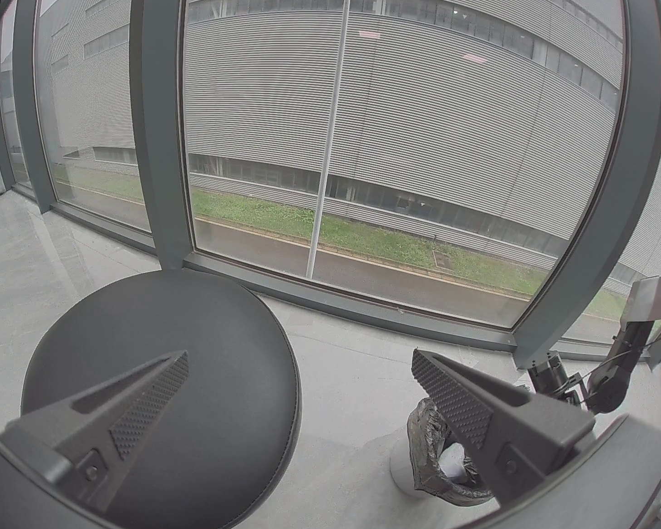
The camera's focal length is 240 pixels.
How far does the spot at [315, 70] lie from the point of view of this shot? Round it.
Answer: 38 cm
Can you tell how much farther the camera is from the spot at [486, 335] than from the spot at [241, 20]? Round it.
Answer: 32 cm
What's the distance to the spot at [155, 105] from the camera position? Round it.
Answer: 37 cm
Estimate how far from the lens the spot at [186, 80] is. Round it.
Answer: 41 cm
